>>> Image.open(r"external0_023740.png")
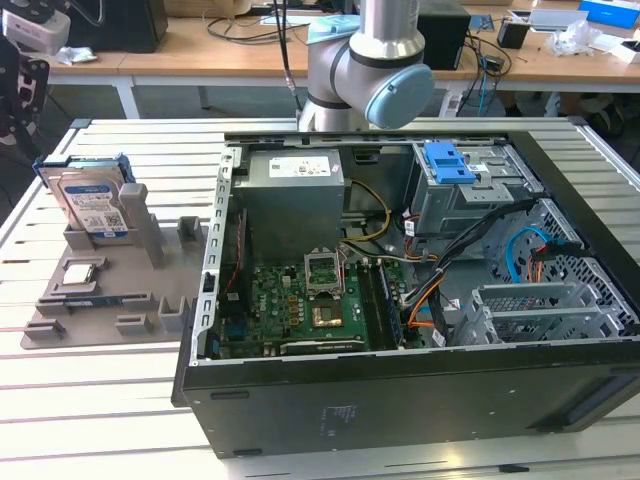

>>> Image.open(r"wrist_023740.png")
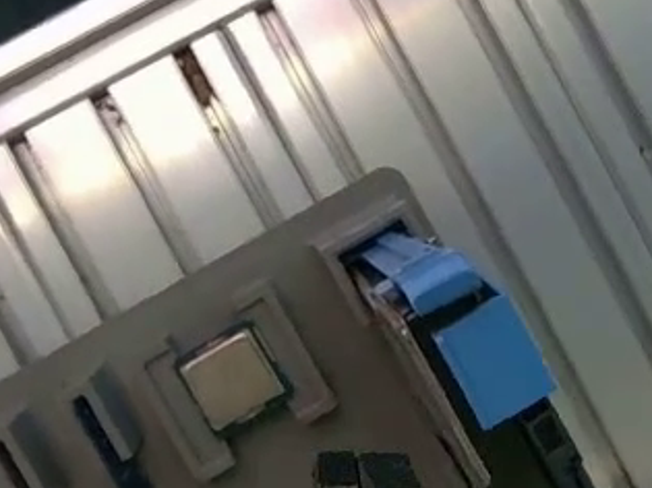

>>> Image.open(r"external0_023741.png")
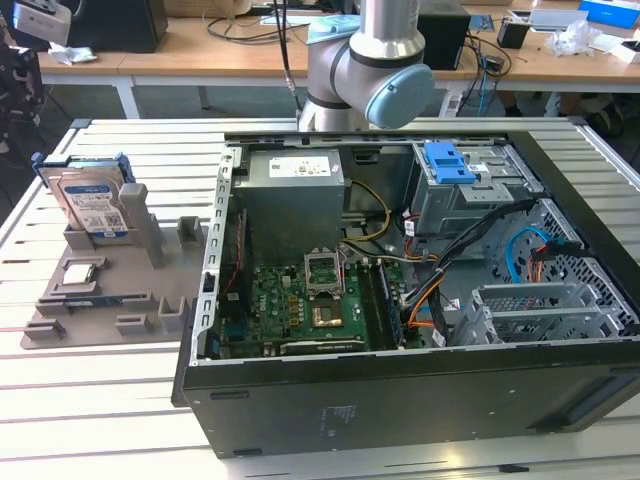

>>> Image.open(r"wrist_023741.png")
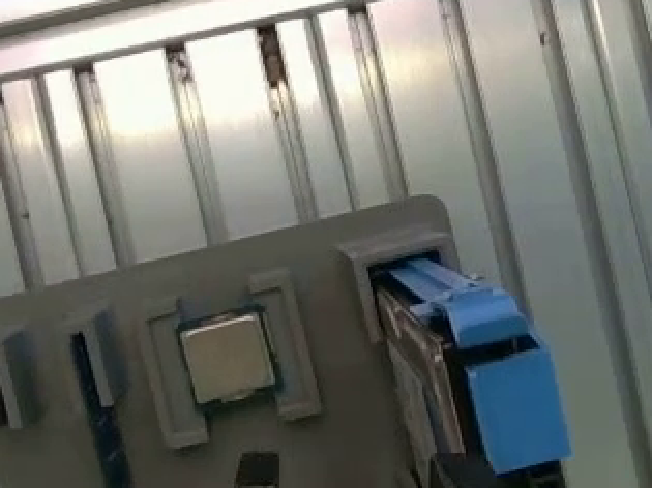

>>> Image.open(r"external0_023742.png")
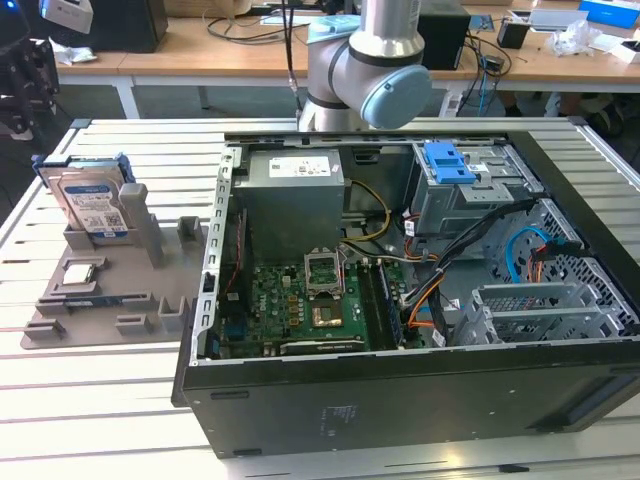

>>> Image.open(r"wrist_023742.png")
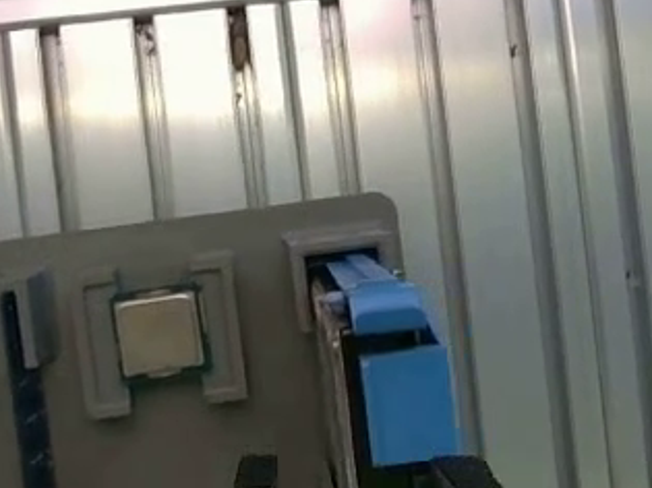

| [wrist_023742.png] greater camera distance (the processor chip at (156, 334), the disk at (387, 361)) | processor chip |
